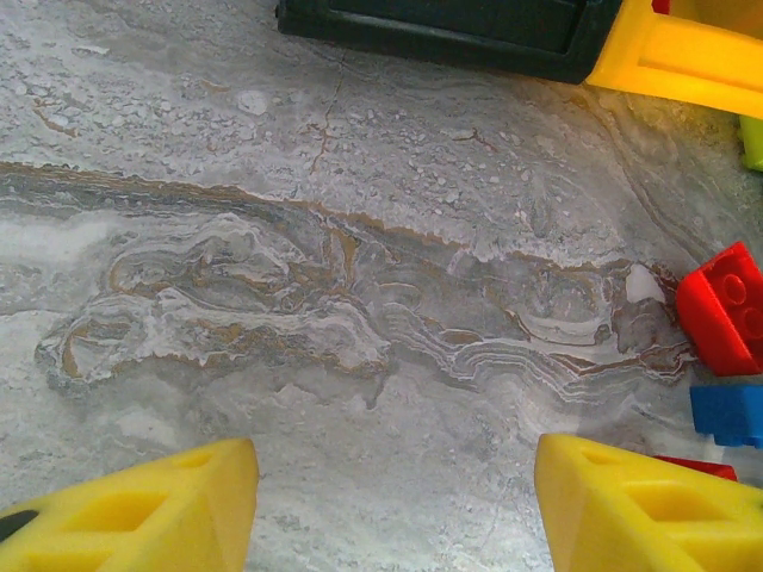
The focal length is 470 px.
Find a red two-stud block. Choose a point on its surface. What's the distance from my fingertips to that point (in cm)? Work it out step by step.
Where the fingertips would meet: pixel (393, 462), depth ≈ 9.3 cm
Red two-stud block: pixel (719, 298), depth ≈ 19.1 cm
Forward = object depth - fingertip depth = 19.1 - 9.3 = 9.8 cm
Right of the fingertips ≈ 13.6 cm
Down from the fingertips ≈ -3.0 cm
Straight-line distance = sqrt(forward^2 + right^2 + down^2) = sqrt(9.8^2 + 13.6^2 + (-3.0)^2) = 17.0 cm
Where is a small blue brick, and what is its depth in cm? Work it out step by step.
Position in the image: (727, 411)
Edges: (726, 385), (726, 445)
Apparent size = 445 - 385 = 60 px
Actual size ≈ 2.4 cm
Depth = focal length * actual size / apparent size = 470 * 2.4 / 60 = 18.8 cm
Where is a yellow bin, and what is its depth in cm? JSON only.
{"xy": [698, 54], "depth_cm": 19.0}
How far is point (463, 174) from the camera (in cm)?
19.1
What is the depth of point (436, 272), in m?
0.18
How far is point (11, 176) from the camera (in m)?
0.14
